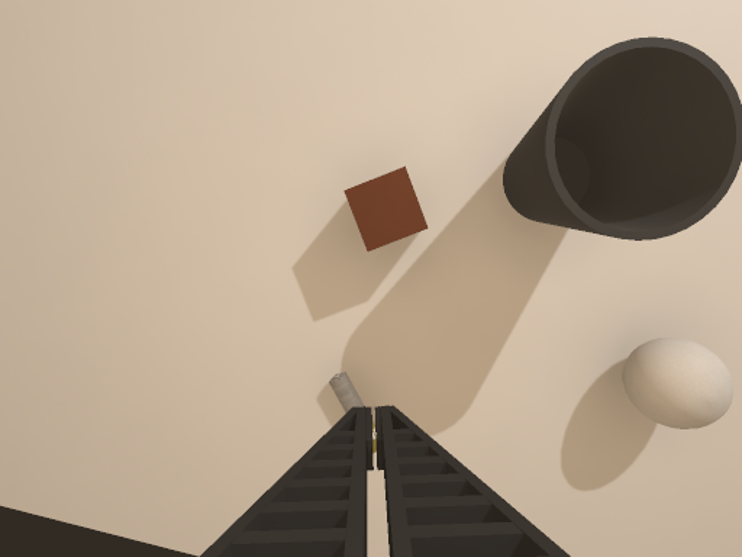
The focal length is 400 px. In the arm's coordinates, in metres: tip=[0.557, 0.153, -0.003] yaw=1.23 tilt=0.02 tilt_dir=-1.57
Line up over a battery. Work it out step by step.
Battery: pixel (348, 396)
Going straight down, the gripper lands at: (374, 357)
Gap right in the image ~ -0.014 m
Gap up in the image ~ -0.018 m
Image right, in the arm's axes = (cos(yaw), sin(yaw)) = (cos(1.23), sin(1.23)) = (0.334, 0.942)
Image up, in the arm's axes = (-sin(yaw), cos(yaw)) = (-0.942, 0.334)
Move = gap right * image right + gap up * image up = -0.014 * (0.334, 0.942) + (-0.018) * (-0.942, 0.334) = (0.012, -0.019) m
Target = tip + move = (0.557, 0.153) + (0.012, -0.019) = (0.569, 0.134) m
Length of the move = sqrt(0.012**2 + (-0.019)**2) = 0.022 m
Lined up to begin with (within 0.02 m)? 0.022 >= 0.02, so no
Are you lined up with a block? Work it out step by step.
Block: pixel (386, 209)
Going straight down, the gripper lands at: (374, 357)
Gap right in the image ~ 0.008 m
Gap up in the image ~ 0.077 m
Image right, in the arm's axes = (cos(yaw), sin(yaw)) = (cos(1.23), sin(1.23)) = (0.334, 0.942)
Image up, in the arm's axes = (-sin(yaw), cos(yaw)) = (-0.942, 0.334)
Move = gap right * image right + gap up * image up = 0.008 * (0.334, 0.942) + 0.077 * (-0.942, 0.334) = (-0.070, 0.033) m
Target = tip + move = (0.557, 0.153) + (-0.070, 0.033) = (0.487, 0.186) m
Length of the move = sqrt((-0.070)**2 + 0.033**2) = 0.077 m
Lined up (within 0.02 m)? 0.077 >= 0.02, so no
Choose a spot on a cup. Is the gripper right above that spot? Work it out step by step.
Cup: pixel (631, 144)
Going straight down, the gripper lands at: (374, 357)
Gap right in the image ~ 0.114 m
Gap up in the image ~ 0.101 m
Image right, in the arm's axes = (cos(yaw), sin(yaw)) = (cos(1.23), sin(1.23)) = (0.334, 0.942)
Image up, in the arm's axes = (-sin(yaw), cos(yaw)) = (-0.942, 0.334)
Move = gap right * image right + gap up * image up = 0.114 * (0.334, 0.942) + 0.101 * (-0.942, 0.334) = (-0.057, 0.141) m
Target = tip + move = (0.557, 0.153) + (-0.057, 0.141) = (0.500, 0.294) m
Length of the move = sqrt((-0.057)**2 + 0.141**2) = 0.152 m
Lined up (within 0.02 m)? 0.152 >= 0.02, so no
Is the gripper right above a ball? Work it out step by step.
Ball: pixel (677, 383)
Going straight down, the gripper lands at: (374, 357)
Gap right in the image ~ 0.134 m
Gap up in the image ~ -0.003 m
Image right, in the arm's axes = (cos(yaw), sin(yaw)) = (cos(1.23), sin(1.23)) = (0.334, 0.942)
Image up, in the arm's axes = (-sin(yaw), cos(yaw)) = (-0.942, 0.334)
Move = gap right * image right + gap up * image up = 0.134 * (0.334, 0.942) + (-0.003) * (-0.942, 0.334) = (0.048, 0.125) m
Target = tip + move = (0.557, 0.153) + (0.048, 0.125) = (0.605, 0.278) m
Length of the move = sqrt(0.048**2 + 0.125**2) = 0.134 m
Lined up (within 0.02 m)? 0.134 >= 0.02, so no
